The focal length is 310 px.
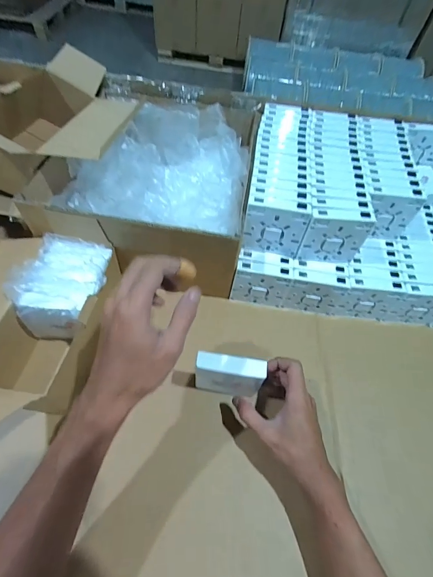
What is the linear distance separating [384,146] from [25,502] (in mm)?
650

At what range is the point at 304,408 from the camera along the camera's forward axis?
0.357 meters

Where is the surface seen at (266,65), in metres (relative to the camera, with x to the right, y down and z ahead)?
(0.345, -1.555, 2.148)

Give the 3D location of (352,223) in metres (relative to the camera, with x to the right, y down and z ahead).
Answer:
(0.183, -0.088, 0.415)

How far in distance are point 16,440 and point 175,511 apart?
21.2 centimetres

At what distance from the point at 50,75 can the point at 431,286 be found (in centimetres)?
71.5

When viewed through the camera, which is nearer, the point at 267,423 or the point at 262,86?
the point at 267,423

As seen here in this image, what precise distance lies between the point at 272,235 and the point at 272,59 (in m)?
2.360

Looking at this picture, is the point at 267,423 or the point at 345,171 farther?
the point at 345,171

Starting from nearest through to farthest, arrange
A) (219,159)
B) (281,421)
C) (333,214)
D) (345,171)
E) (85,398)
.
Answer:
(85,398) < (281,421) < (333,214) < (345,171) < (219,159)

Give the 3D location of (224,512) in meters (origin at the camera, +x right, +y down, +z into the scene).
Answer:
(0.009, 0.263, 0.363)

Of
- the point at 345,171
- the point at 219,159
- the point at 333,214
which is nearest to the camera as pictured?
the point at 333,214

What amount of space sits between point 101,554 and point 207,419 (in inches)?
6.95

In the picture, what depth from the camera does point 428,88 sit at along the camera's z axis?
84.31 inches

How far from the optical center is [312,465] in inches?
12.99

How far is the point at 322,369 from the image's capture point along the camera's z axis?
0.471 metres

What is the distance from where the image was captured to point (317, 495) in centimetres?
31.7

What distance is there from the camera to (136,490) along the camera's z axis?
0.366 meters

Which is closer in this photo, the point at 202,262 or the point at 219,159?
the point at 202,262

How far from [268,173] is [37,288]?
349 mm

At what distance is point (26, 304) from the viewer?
38.2 cm

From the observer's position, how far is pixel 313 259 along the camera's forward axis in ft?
1.566

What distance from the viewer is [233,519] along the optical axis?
359 millimetres
